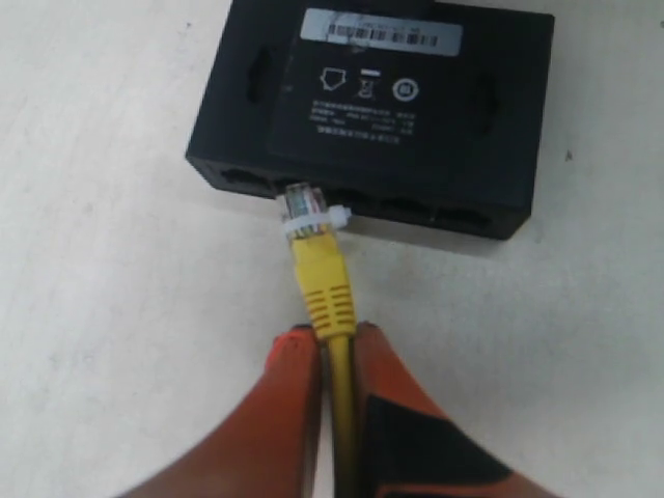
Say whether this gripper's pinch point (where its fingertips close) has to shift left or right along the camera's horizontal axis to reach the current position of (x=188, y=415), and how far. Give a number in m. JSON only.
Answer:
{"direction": "left", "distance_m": 0.036}

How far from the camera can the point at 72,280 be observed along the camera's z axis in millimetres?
136

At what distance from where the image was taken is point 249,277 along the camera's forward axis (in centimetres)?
13.1

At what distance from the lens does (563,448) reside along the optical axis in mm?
114

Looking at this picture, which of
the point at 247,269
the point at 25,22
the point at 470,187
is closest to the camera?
the point at 470,187

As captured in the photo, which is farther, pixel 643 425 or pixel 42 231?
pixel 42 231

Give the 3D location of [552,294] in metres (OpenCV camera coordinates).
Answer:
(0.053, 0.016, 0.123)

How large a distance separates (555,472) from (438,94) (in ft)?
0.285

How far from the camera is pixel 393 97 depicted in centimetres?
11.4

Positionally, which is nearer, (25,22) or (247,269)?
(247,269)

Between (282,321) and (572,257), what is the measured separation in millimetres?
73

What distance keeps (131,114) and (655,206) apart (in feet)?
0.463

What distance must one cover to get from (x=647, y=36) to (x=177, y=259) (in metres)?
0.139

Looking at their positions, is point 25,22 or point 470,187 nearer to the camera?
point 470,187

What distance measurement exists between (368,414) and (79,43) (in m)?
0.141

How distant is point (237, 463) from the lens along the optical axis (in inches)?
2.56

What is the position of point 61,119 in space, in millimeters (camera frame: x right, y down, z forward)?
(-78, -31, 150)

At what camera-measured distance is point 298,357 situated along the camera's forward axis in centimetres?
9.7

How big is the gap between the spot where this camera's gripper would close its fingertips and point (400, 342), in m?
0.016

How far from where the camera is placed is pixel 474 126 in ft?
0.363

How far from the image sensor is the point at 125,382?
12.8cm

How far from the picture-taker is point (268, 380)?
9.1cm

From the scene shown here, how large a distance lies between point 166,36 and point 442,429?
0.438 ft

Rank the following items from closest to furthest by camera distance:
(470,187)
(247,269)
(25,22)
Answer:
(470,187) < (247,269) < (25,22)

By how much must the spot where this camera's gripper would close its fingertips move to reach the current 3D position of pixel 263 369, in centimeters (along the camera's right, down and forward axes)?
(-1.8, 0.3, 0.5)

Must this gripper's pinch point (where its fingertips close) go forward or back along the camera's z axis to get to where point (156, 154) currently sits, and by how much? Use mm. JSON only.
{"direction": "forward", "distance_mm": 24}

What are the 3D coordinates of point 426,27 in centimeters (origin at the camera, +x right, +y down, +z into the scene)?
(2.2, -4.6, 11.8)
